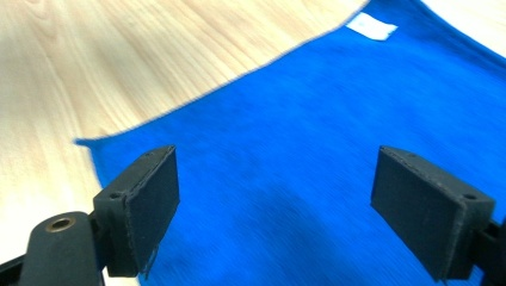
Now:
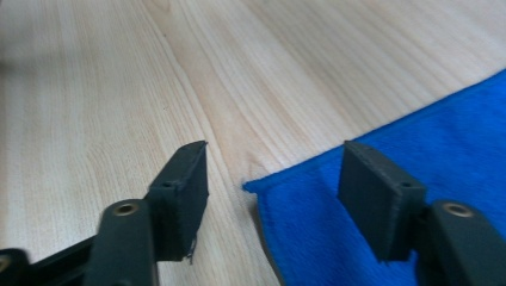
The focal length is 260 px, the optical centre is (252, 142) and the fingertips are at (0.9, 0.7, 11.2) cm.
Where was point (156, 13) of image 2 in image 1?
[44, 40]
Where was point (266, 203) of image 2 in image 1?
[99, 155]
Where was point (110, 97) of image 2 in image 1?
out of view
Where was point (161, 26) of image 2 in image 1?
[47, 50]
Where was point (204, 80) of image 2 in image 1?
[76, 85]
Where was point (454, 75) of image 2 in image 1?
[254, 62]
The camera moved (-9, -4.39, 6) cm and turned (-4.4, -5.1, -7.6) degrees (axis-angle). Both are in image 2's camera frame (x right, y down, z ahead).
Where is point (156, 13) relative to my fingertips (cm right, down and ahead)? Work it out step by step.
Same point in image 1: (44, 40)
Lens distortion: small
Without the rotation = (44, 40) rotated by (4.4, 5.1, 7.6) degrees = (89, -1)
Disparity in x = 89 - 156 = -67 px
Pixels from centre = 89 - 252 = -163 px
Depth = (focal length * move right - pixels from centre * move ahead) / disparity = (260 * (-9) - (-163) * 6) / (-67) = (-2340 - (-978)) / (-67) = -1362 / (-67) = 20.3 cm
Right of the camera = (x - centre x) * depth / focal length = (156 - 252) * 20.3 / 260 = -7.5 cm
Down from the camera = (y - centre y) * depth / focal length = (13 - 142) * 20.3 / 260 = -10.1 cm
From the fingertips = (right, down, depth) - fingertips = (-7.5, -10.1, 20.3) - (0.9, 0.7, 11.2) = (-8.4, -10.8, 9.1) cm
Between the fingers? no
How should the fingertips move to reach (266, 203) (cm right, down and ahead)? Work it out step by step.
Same point in image 1: (99, 155)
Lens distortion: small
Without the rotation = (99, 155) rotated by (4.4, 5.1, 7.6) degrees = (129, 117)
Disparity in x = 129 - 266 = -137 px
Pixels from centre = 129 - 252 = -123 px
Depth = (focal length * move right - pixels from centre * move ahead) / disparity = (260 * (-9) - (-123) * 6) / (-137) = (-2340 - (-738)) / (-137) = -1602 / (-137) = 11.7 cm
Right of the camera = (x - centre x) * depth / focal length = (266 - 252) * 11.7 / 260 = 0.6 cm
Down from the camera = (y - centre y) * depth / focal length = (203 - 142) * 11.7 / 260 = 2.7 cm
From the fingertips = (right, down, depth) - fingertips = (0.6, 2.7, 11.7) - (0.9, 0.7, 11.2) = (-0.3, 2.0, 0.5) cm
Between the fingers? no
